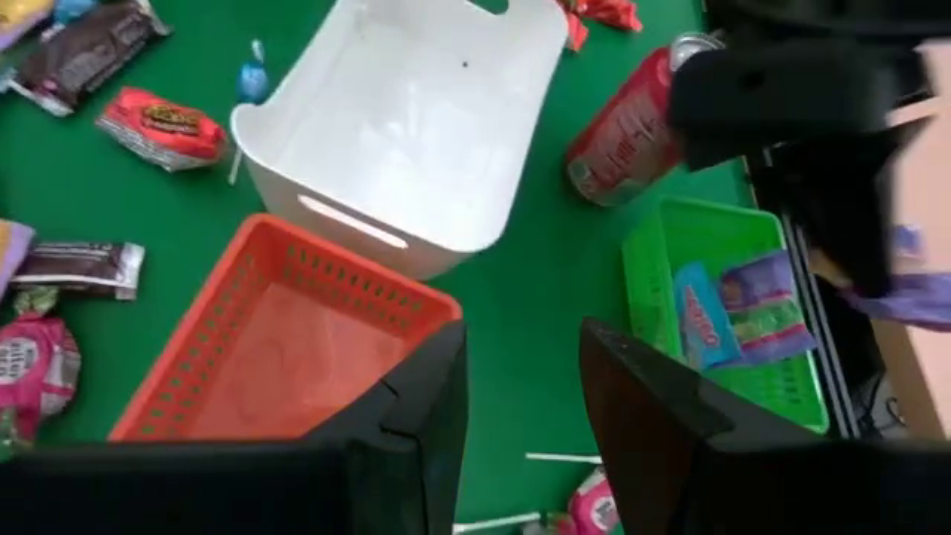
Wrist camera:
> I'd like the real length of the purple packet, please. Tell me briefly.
around 6.8 cm
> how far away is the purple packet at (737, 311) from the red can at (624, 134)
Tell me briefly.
Looks like 15.4 cm.
